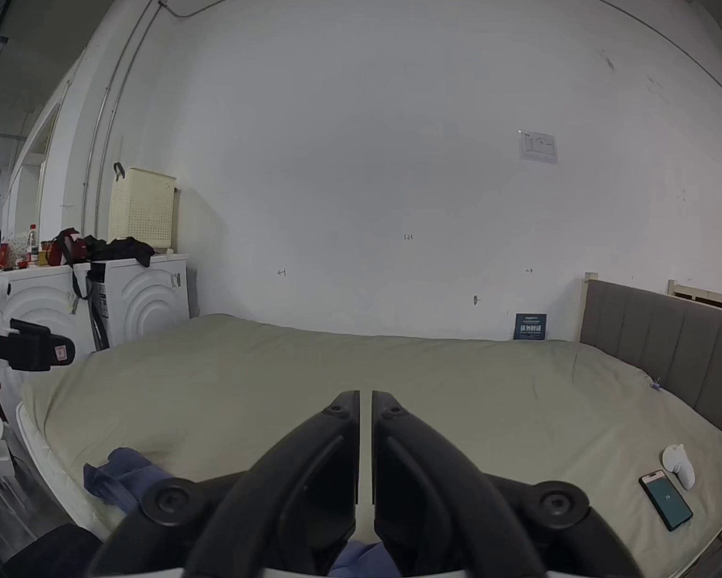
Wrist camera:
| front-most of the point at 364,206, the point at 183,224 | The point at 364,206 |
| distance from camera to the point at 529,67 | 0.96 meters |
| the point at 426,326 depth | 1.27 meters |
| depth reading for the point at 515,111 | 1.03 meters |
